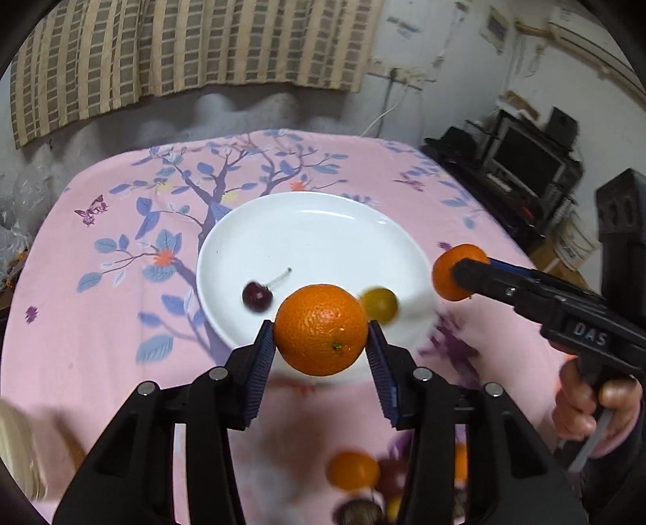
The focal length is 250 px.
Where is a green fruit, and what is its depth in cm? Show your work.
Pixel: (380, 303)
Opposite edges: (373, 288), (388, 322)
Size in the image = √((388 − 373)² + (322 − 288)²) = 37 px
True size ≈ 3.5 cm
Distance = focal length × true size / size in the image = 250 × 3.5 / 37 = 23.6 cm
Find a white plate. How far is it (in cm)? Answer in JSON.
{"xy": [333, 239], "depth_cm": 31.3}
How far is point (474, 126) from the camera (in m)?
1.034
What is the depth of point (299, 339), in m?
0.103
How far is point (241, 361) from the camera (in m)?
0.086
